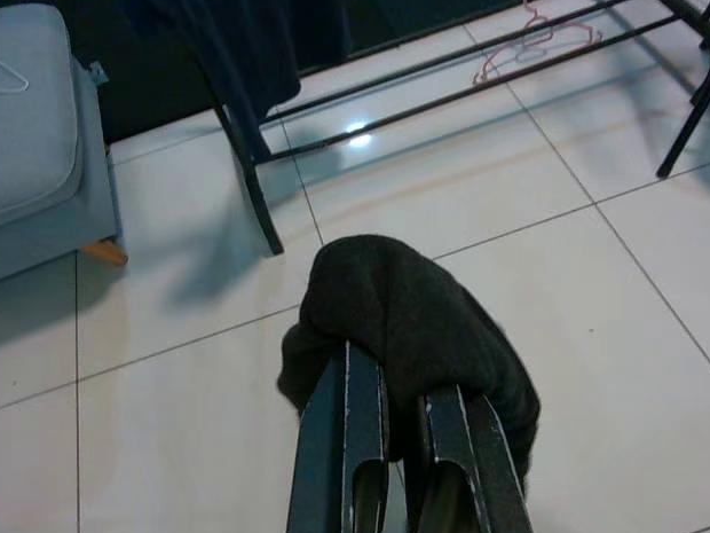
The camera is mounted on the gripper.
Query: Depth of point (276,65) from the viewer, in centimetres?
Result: About 70.7 centimetres.
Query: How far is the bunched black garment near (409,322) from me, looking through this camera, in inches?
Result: The bunched black garment near (409,322) sits about 3.4 inches away.
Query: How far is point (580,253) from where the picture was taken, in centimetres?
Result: Its depth is about 86.0 centimetres.
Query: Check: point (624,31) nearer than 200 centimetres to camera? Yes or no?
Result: Yes.
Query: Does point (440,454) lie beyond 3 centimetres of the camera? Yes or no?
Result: Yes.
